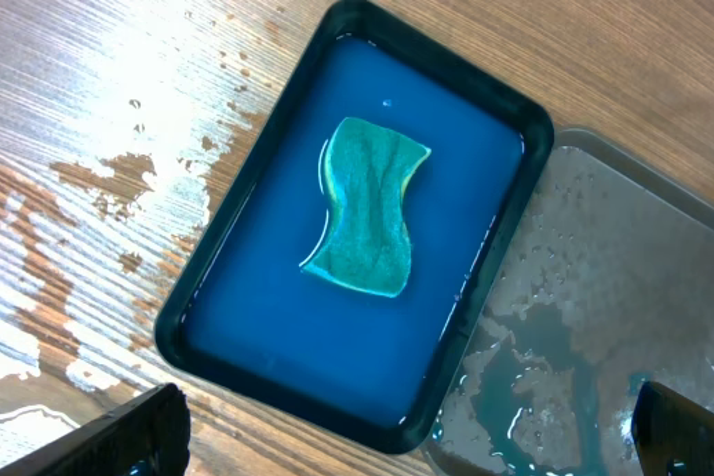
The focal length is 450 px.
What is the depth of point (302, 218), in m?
0.321
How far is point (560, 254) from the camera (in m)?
0.370
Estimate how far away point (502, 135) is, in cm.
35.9
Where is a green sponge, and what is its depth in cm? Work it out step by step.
Location: (360, 257)
Opposite edges: (351, 288), (381, 127)
Apparent size = sqrt((381 - 351)^2 + (288 - 127)^2) = 164 px
True size: about 11.2 cm
Depth = focal length * true size / apparent size = 450 * 11.2 / 164 = 30.7 cm
